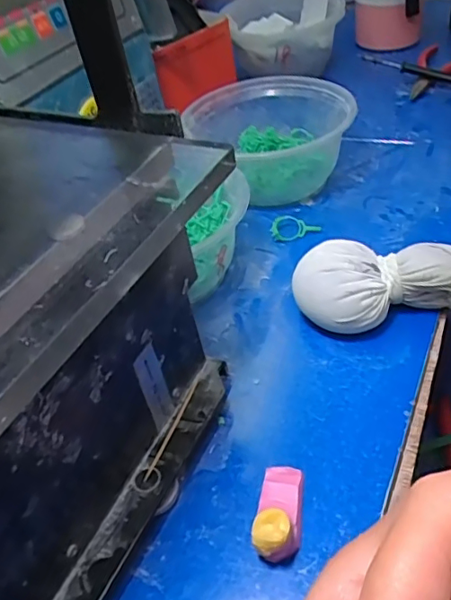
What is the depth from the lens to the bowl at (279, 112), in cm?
45.1
